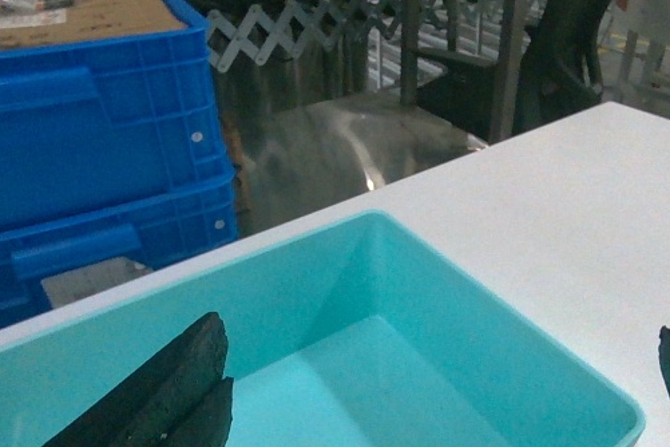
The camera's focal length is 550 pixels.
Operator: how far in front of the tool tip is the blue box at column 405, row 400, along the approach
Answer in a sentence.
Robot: The blue box at column 405, row 400 lies ahead of the gripper tips, along the gripper axis, by 7.2 inches.
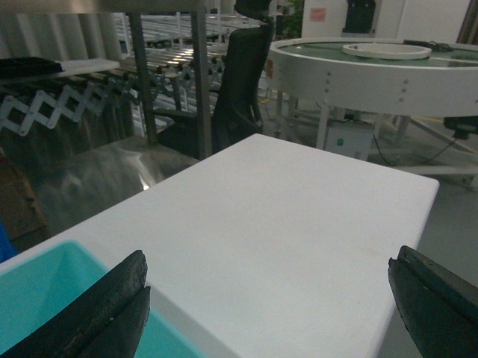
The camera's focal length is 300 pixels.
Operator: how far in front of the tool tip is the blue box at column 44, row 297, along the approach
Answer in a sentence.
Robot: The blue box at column 44, row 297 lies ahead of the gripper tips, along the gripper axis, by 5.8 inches.
